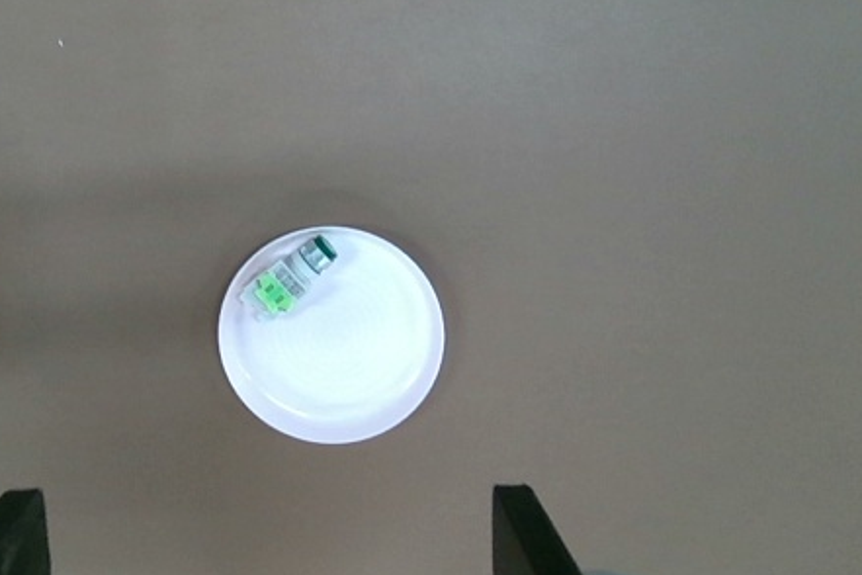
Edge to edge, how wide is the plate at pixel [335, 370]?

Somewhere near 183 millimetres.

